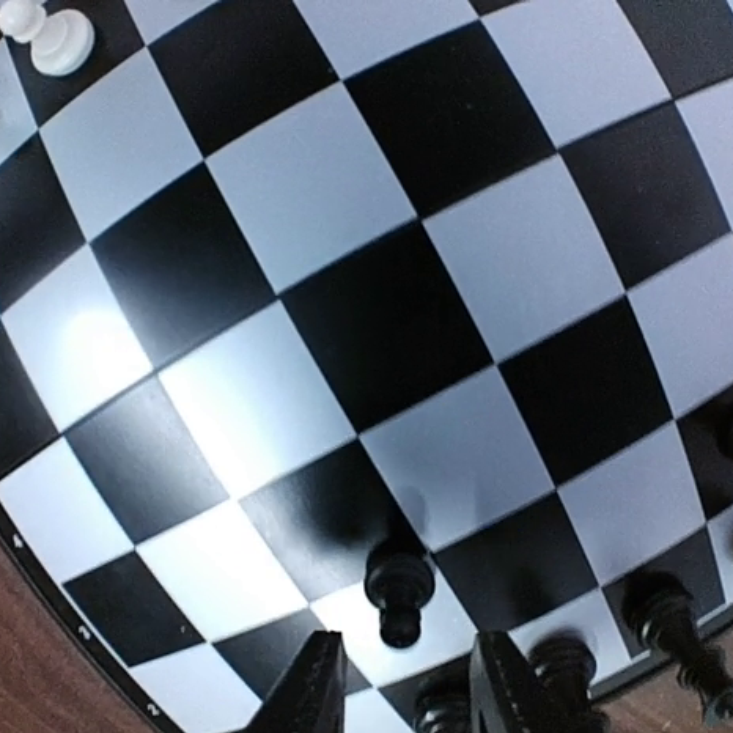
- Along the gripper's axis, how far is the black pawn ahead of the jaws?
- 1.6 centimetres
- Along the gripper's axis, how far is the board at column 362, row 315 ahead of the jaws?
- 3.7 centimetres
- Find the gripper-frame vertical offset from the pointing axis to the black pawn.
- up by 0.4 centimetres
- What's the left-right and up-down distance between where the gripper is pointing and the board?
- left by 0.9 centimetres, up by 5.6 centimetres
